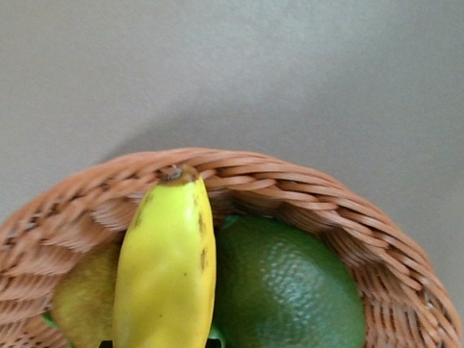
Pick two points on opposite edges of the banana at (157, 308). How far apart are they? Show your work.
True size ≈ 3.6 cm
Edges: (113, 305), (212, 313)
Size in pixels = √((212 - 113)² + (313 - 305)²) = 99 px
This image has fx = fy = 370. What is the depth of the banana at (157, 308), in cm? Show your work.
Depth = focal length × true size / size in pixels = 370 × 3.6 / 99 = 13.5 cm
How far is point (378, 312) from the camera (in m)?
0.183
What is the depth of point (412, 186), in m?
0.212
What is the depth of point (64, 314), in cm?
17.5
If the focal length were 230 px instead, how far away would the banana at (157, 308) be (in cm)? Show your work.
Depth = focal length × true size / size in pixels = 230 × 3.6 / 99 = 8.4 cm
